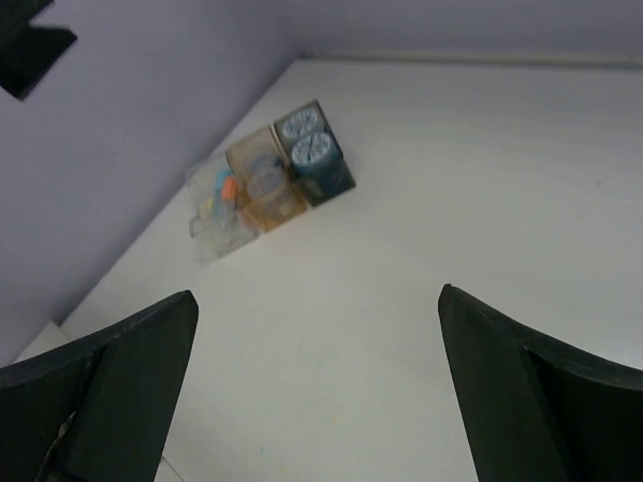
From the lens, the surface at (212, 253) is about 0.656 metres away.
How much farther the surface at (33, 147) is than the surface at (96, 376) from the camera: 0.552 metres.
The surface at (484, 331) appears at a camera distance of 0.104 metres.
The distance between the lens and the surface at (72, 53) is 0.641 metres.
